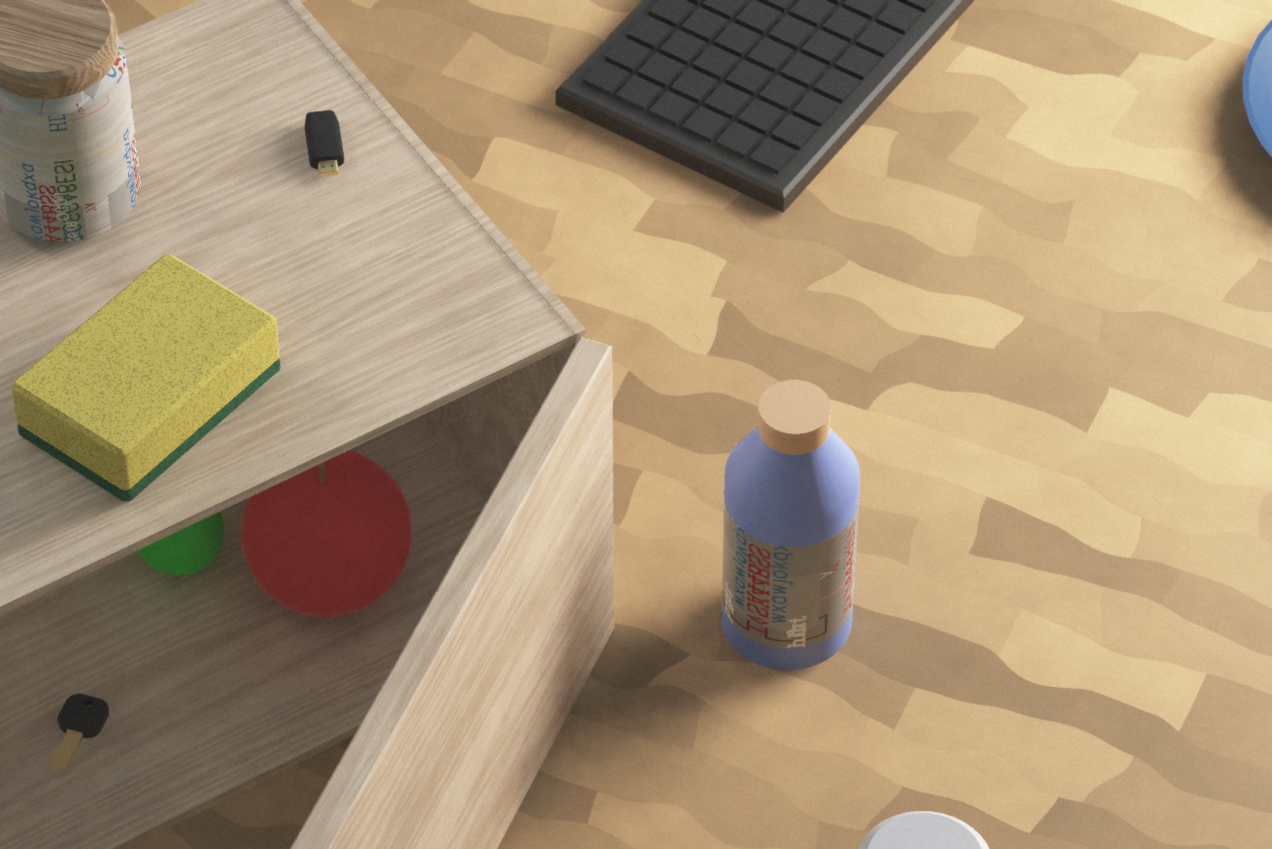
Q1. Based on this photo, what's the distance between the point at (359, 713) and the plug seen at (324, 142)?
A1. 24 centimeters

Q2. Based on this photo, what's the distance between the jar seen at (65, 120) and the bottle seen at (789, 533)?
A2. 35 centimeters

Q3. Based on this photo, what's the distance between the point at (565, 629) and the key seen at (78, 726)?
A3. 21 centimeters

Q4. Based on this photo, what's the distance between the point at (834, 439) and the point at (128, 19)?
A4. 52 centimeters

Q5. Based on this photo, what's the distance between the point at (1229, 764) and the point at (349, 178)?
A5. 45 centimeters

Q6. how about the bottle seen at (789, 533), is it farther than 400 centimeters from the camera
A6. no

